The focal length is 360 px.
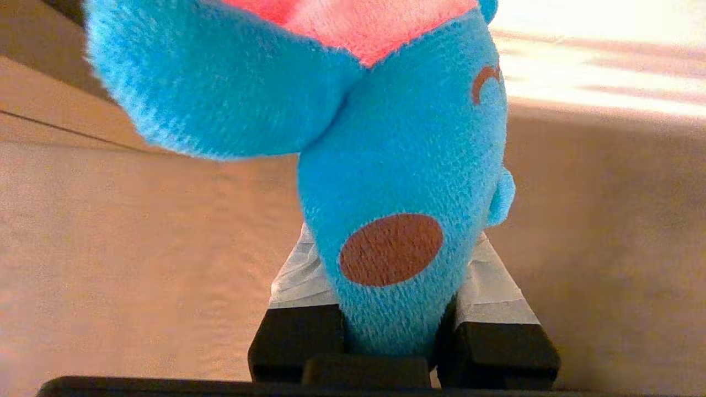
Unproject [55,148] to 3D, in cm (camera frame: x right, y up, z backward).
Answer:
(-51.5, 9.6, -61.4)

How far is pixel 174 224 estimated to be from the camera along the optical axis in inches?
23.85

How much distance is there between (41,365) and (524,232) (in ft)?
2.781

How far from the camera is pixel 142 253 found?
1.987 ft

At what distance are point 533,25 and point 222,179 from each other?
547 millimetres

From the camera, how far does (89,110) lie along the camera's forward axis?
31.8cm

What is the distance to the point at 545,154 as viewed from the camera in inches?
23.91

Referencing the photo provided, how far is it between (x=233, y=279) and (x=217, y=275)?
0.027 m

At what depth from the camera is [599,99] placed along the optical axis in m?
0.543

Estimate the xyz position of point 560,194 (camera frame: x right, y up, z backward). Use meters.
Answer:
(0.349, 0.014, -0.606)

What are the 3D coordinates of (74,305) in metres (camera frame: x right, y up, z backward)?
(-0.477, -0.174, -0.606)

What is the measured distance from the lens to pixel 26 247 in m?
0.610

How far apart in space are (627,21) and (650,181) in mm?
264

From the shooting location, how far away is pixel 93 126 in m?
0.399

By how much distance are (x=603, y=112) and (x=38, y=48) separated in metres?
0.673

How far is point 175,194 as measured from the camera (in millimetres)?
607

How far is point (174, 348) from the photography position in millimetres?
601

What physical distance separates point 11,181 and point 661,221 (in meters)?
1.113
